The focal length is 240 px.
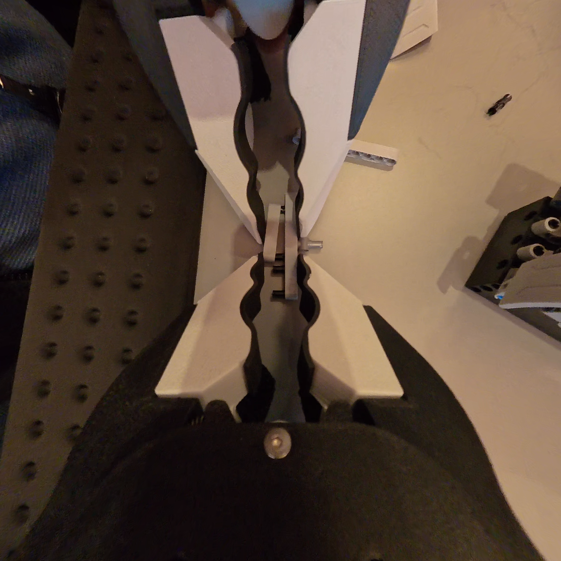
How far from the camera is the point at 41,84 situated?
0.160 meters

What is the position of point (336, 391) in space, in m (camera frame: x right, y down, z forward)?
(0.016, 0.032, 0.067)

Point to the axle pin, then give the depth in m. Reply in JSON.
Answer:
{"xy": [314, 244], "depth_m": 0.152}

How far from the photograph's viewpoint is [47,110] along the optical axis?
160mm

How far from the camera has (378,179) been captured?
16.0cm

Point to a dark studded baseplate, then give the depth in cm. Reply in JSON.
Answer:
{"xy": [91, 212], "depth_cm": 14.7}

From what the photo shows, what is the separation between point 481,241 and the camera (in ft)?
0.493

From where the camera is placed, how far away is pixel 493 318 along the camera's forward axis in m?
0.144

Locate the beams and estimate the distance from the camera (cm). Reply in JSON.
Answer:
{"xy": [289, 273], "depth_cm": 14.8}

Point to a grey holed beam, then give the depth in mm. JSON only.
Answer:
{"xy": [373, 157], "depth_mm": 158}

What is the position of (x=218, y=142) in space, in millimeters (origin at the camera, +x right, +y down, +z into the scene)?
(-28, -62, 105)

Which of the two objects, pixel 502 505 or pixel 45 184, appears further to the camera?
pixel 45 184

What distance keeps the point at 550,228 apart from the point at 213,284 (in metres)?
0.185

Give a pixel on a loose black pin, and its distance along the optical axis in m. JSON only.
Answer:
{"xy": [499, 104], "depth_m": 0.156}

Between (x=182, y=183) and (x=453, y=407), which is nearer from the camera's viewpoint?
(x=453, y=407)

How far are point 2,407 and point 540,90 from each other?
503 millimetres

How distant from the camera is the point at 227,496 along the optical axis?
0.042 metres

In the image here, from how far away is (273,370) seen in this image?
14.8cm

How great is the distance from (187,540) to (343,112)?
0.129 meters

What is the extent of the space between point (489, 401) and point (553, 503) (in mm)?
59

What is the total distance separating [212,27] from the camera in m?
0.081

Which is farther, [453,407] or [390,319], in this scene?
[390,319]
